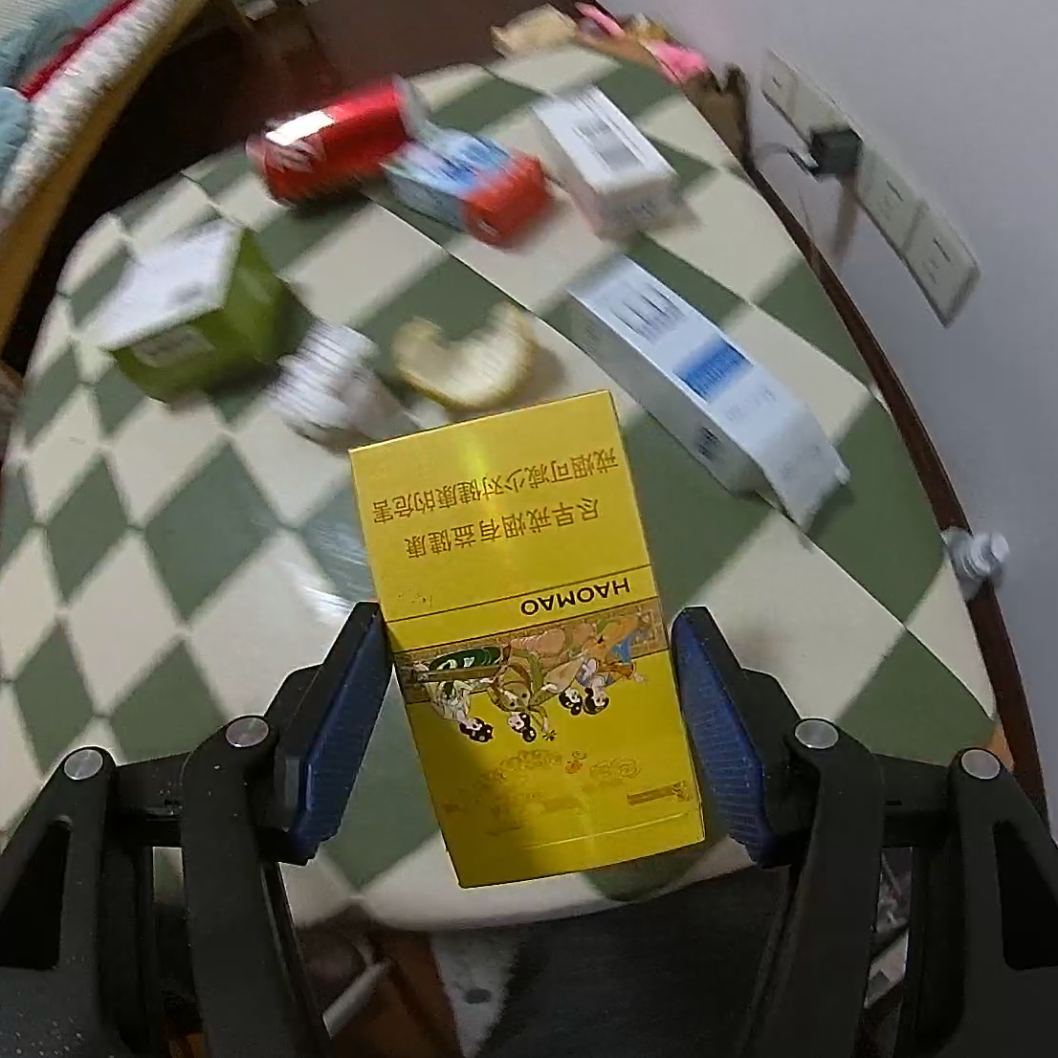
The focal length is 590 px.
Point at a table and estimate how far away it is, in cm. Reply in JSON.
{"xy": [172, 572], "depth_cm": 26.2}
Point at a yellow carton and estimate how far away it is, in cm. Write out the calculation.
Position in the image: (526, 610)
Edges: (398, 681), (665, 620)
Apparent span = sqrt((665 - 398)^2 + (681 - 620)^2) = 274 px
True span: about 5.3 cm
Depth = focal length * true span / apparent span = 590 * 5.3 / 274 = 11.4 cm
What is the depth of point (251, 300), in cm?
28.7
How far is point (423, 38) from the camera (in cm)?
133.9
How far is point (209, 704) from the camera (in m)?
0.230
